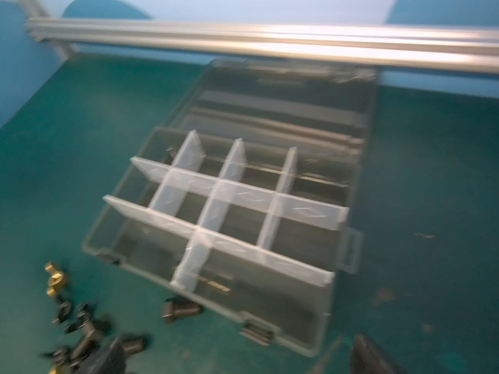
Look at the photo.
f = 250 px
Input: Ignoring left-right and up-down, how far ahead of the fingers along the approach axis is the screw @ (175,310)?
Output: About 15.4cm, forward only.
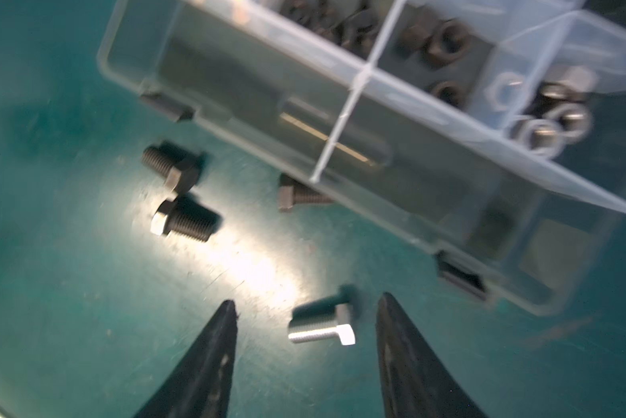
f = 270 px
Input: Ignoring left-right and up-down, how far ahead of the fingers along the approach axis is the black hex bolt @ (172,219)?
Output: About 10.2cm, forward only.
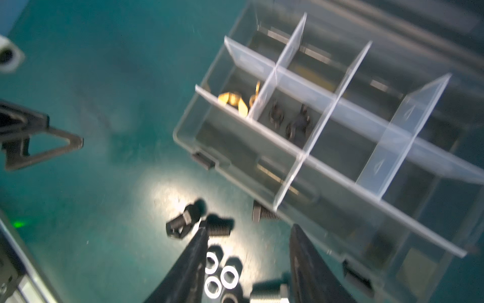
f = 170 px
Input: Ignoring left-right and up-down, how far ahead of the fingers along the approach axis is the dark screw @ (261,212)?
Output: About 9.3cm, forward only.
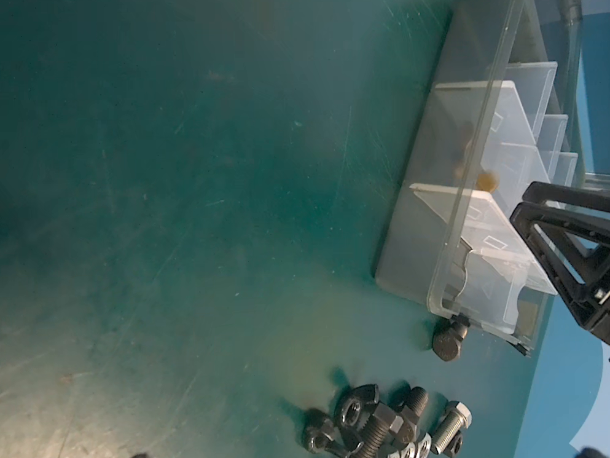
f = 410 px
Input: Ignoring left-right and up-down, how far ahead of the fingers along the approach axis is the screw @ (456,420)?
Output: About 20.3cm, forward only.
